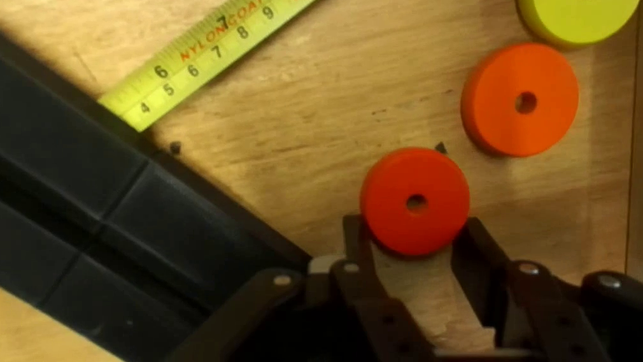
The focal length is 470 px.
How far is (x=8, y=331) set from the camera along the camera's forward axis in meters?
0.176

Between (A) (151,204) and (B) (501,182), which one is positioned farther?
(B) (501,182)

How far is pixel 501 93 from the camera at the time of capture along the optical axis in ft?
0.493

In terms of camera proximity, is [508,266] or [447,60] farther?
[447,60]

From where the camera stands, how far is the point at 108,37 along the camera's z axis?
0.152 m

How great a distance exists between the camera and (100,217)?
14.5 cm

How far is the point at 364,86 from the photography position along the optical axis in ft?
0.519

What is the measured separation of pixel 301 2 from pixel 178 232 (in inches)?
3.19

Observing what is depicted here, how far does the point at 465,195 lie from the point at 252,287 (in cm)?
7.8

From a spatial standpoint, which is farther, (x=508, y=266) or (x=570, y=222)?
(x=570, y=222)

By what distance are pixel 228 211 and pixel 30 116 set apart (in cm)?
6.3

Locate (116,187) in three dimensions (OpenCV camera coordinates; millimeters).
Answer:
(-62, 2, 143)

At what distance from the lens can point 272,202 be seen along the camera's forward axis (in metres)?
0.167

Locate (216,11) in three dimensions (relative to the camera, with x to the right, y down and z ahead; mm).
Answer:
(-31, -50, 140)

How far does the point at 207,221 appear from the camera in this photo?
148 millimetres

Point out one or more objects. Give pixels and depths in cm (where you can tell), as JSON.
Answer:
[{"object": "yellow tape strip", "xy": [225, 37], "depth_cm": 14.5}, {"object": "long black bar", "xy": [65, 132], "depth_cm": 13.8}, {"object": "wooden table", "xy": [301, 100], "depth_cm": 15.9}, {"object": "yellow ring", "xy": [556, 11]}]

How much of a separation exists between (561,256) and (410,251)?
63 mm

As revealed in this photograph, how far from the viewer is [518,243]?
0.173 metres
